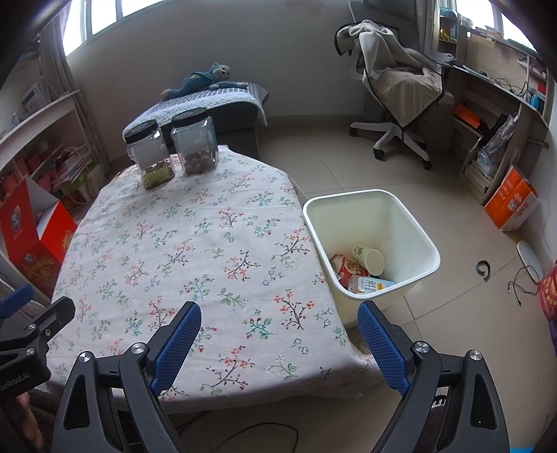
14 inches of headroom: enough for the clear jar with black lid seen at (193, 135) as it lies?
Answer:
Yes.
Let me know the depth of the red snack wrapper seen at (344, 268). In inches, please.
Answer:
19.4 inches.
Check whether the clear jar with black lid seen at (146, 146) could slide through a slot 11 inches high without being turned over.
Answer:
Yes.
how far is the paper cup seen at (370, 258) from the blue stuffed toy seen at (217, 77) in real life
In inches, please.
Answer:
41.1 inches.
